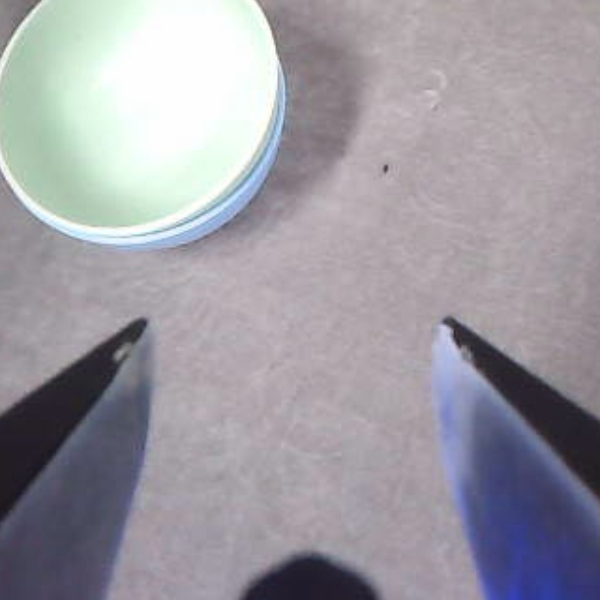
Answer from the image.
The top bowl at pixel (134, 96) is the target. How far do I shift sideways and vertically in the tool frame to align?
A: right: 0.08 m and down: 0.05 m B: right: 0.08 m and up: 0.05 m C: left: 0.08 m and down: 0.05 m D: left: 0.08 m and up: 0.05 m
C
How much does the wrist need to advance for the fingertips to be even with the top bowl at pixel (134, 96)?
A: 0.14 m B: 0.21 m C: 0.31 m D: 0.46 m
C
